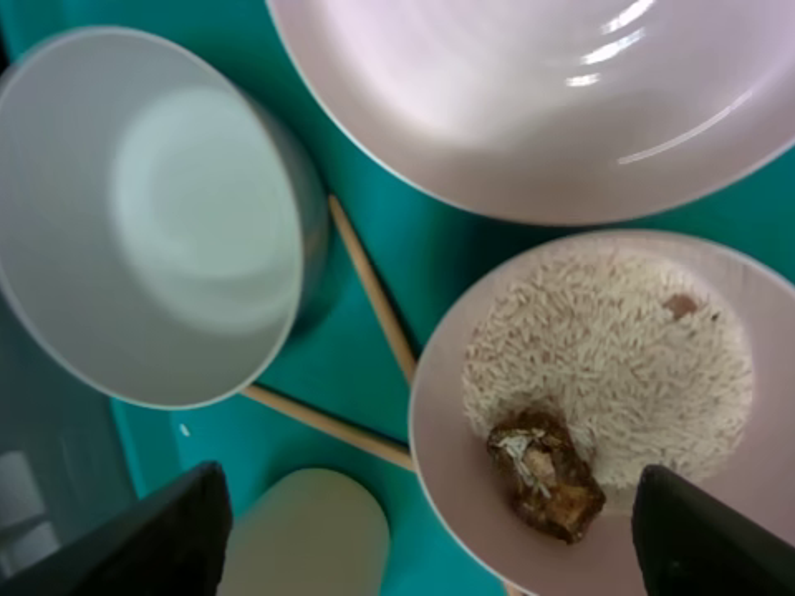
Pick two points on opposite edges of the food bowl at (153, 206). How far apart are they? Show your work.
Actual span ~ 11.2 cm
Edge pixels: (36, 338), (240, 95)
Span in pixels = sqrt((240 - 36)**2 + (338 - 95)**2) = 317 px
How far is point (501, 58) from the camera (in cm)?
17.0
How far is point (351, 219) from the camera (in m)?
0.199
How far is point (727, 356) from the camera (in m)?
0.172
